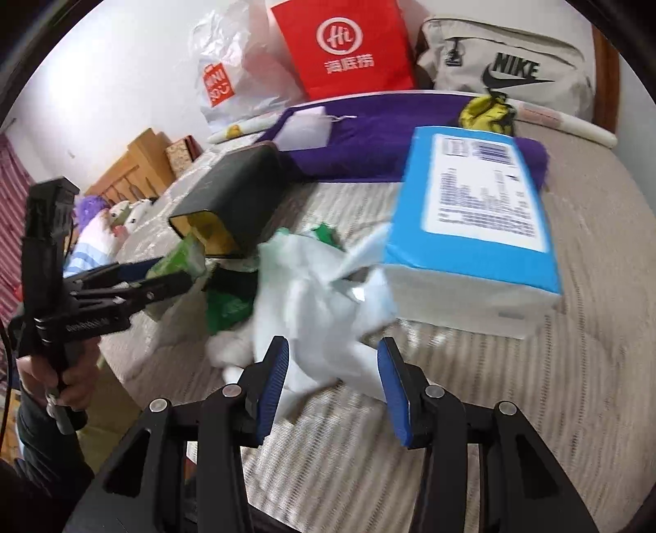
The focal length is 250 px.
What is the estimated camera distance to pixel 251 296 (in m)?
0.193

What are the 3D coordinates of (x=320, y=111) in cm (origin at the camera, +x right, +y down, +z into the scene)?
(-2.0, -26.4, 33.4)

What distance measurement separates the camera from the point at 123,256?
346mm

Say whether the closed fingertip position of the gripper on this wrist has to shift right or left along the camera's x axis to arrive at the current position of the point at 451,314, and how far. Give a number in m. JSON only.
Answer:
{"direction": "right", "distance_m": 0.061}

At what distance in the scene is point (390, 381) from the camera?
92mm

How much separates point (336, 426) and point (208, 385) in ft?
0.336

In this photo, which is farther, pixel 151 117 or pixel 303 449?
pixel 151 117

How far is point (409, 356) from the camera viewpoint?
0.458ft

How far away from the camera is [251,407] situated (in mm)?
70

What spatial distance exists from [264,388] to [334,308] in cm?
8.2

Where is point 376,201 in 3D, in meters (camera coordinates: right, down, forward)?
(0.041, -0.072, 0.226)

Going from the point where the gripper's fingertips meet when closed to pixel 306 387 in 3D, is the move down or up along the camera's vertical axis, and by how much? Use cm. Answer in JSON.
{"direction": "down", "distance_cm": 2.3}

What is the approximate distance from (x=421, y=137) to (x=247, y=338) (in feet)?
0.646

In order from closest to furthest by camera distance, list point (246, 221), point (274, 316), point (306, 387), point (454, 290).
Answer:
point (454, 290)
point (306, 387)
point (274, 316)
point (246, 221)

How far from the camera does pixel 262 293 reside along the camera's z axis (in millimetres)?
165

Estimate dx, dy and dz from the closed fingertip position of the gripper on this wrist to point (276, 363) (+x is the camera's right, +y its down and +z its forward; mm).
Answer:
(-24, -3, -34)

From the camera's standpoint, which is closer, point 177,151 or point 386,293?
point 386,293

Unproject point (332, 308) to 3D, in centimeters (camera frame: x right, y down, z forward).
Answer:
(-0.1, 1.8, 15.3)

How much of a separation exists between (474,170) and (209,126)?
2.136ft

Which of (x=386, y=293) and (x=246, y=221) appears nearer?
(x=386, y=293)

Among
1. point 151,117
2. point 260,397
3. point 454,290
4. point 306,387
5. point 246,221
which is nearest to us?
point 260,397

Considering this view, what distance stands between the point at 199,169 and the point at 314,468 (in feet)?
1.832

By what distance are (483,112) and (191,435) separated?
36.6 cm

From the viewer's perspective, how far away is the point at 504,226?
0.329 feet

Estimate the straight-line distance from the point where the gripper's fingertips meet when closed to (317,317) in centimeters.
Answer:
2.6

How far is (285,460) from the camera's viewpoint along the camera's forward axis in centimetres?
12.0

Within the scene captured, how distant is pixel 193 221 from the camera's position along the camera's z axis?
0.199 metres
